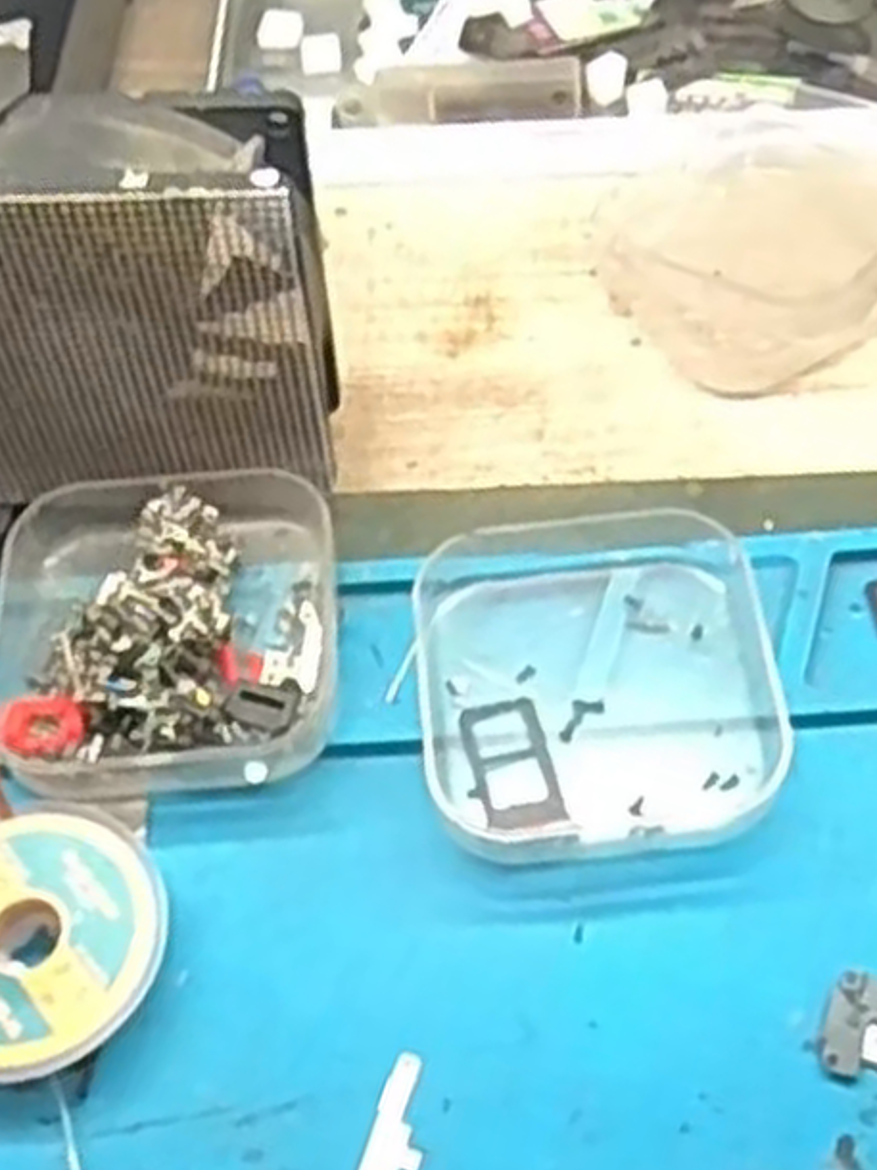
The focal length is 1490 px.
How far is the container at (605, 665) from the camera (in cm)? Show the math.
Edges: (415, 688), (784, 688)
True size ≈ 6.8 cm
Size in pixels = 784 − 415 = 369 px
Distance from the camera = focal length × true size / size in pixels = 1490 × 6.8 / 369 = 27.5 cm
